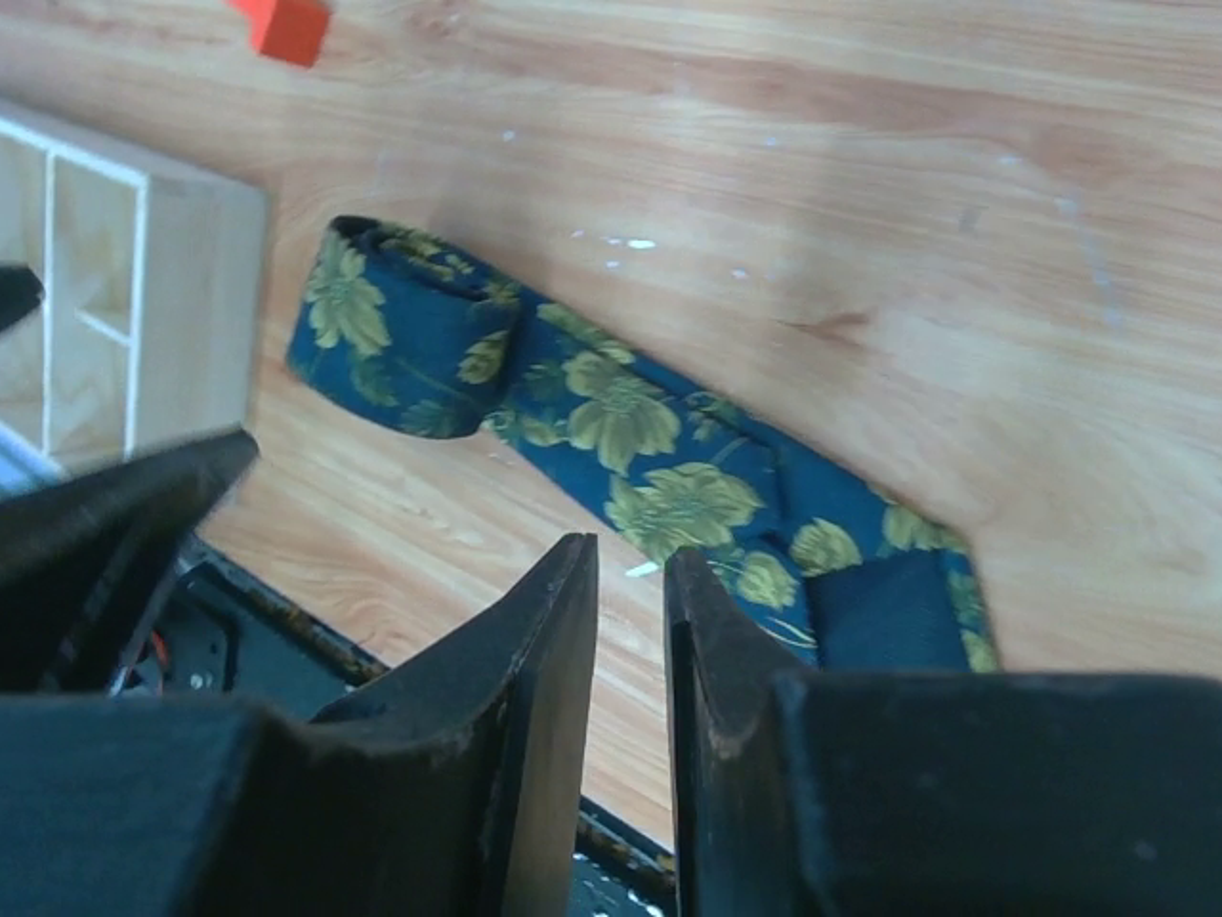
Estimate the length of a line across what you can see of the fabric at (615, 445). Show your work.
Actual size ≈ 24.2 cm
Endpoints: (310, 278), (994, 652)
Size in the image = √((994 - 310)² + (652 - 278)²) = 780 px
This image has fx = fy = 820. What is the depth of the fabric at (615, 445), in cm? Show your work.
Depth = focal length · actual size / size in the image = 820 · 24.2 / 780 = 25.4 cm
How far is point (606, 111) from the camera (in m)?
0.28
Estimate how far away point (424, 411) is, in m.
0.27
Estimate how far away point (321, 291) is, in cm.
26.9
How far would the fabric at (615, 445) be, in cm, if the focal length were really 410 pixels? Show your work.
Depth = focal length · actual size / size in the image = 410 · 24.2 / 780 = 12.7 cm
